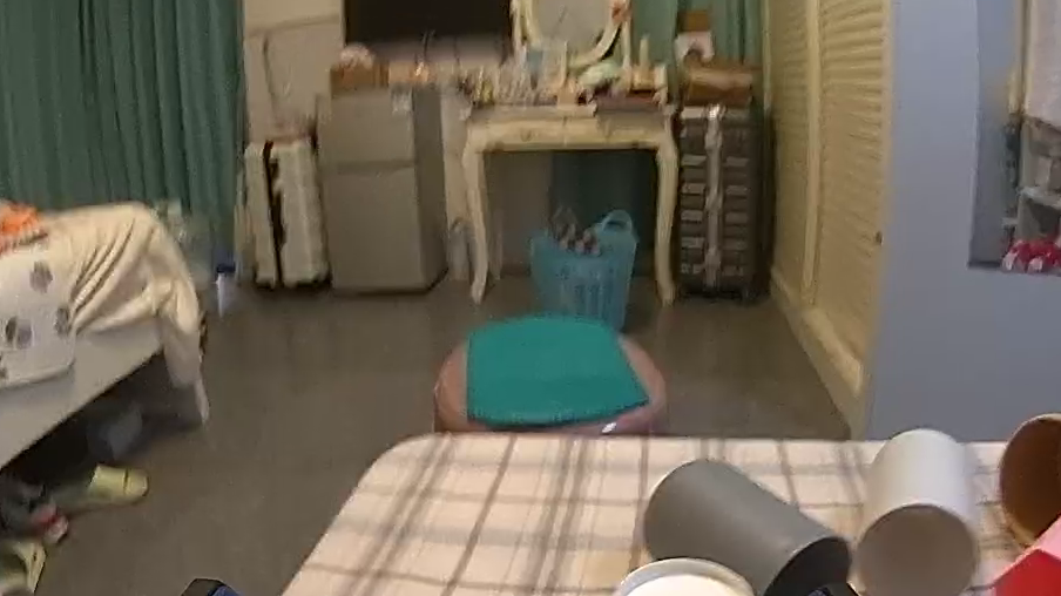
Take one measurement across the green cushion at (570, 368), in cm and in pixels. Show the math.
Physical span ≈ 18.5 cm
Edges: (466, 376), (630, 365)
Apparent span = √((630 - 466)² + (376 - 365)²) = 164 px
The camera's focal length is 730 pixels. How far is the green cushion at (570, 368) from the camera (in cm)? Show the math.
Distance from the camera = focal length · physical span / apparent span = 730 · 18.5 / 164 = 82.3 cm
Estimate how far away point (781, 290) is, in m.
2.465
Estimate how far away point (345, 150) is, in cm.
263.0
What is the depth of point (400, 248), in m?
2.786
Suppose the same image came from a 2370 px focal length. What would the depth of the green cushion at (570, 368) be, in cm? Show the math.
Distance from the camera = focal length · physical span / apparent span = 2370 · 18.5 / 164 = 267.3 cm
